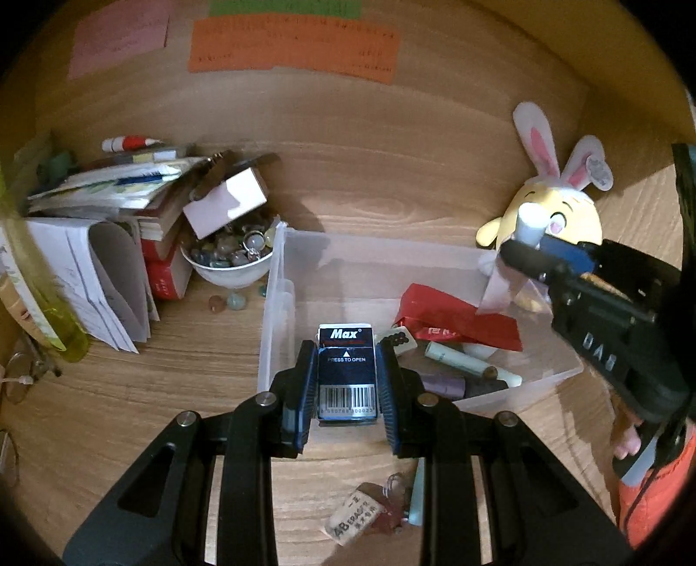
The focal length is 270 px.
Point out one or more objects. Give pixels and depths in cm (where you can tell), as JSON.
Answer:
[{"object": "clear plastic bin", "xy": [279, 305]}, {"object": "tagged keychain", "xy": [361, 518]}, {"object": "red packet", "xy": [453, 318], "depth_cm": 23.9}, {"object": "yellow-green bottle", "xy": [52, 314]}]

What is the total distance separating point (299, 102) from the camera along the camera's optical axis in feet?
0.721

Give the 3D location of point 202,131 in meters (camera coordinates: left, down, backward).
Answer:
(0.150, -0.154, -0.214)

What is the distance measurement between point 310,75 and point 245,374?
0.280 metres

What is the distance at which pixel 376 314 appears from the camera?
10.70 inches

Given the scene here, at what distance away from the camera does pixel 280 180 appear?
0.274m

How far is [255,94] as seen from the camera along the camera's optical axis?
203 millimetres

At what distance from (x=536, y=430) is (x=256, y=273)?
1.035ft

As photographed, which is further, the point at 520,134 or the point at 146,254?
the point at 520,134

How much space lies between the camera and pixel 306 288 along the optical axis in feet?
0.872

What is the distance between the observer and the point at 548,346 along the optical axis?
0.682ft

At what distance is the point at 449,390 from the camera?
19.2 cm

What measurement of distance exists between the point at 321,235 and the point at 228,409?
0.161 meters

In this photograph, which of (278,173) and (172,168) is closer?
(172,168)

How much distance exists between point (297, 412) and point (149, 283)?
0.705 feet

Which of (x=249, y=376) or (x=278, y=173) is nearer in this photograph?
(x=249, y=376)

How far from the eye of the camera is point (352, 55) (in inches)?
7.55

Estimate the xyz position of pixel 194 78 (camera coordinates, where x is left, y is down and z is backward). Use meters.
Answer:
(0.150, -0.199, -0.173)
